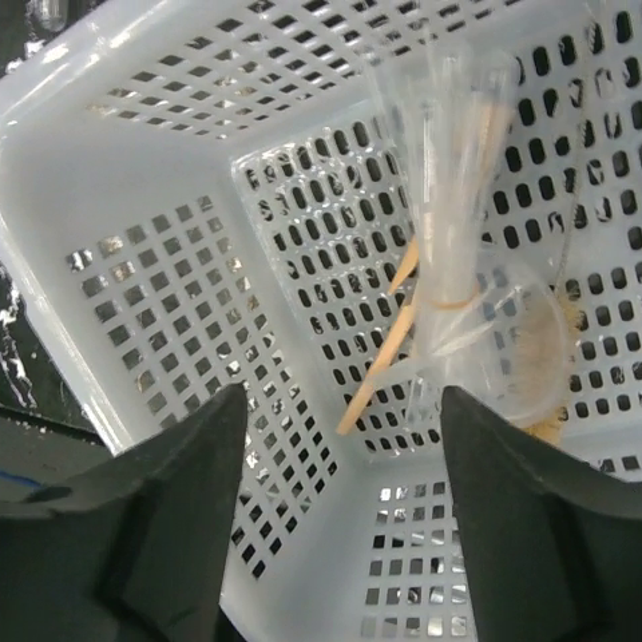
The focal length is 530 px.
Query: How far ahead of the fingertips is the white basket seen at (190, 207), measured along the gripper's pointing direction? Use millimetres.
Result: 109 millimetres ahead.
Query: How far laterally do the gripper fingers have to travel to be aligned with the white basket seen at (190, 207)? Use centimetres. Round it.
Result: Maybe 7 centimetres to the left.
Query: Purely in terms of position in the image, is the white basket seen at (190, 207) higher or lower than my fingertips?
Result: In the image, the white basket seen at (190, 207) appears higher than the fingertips.
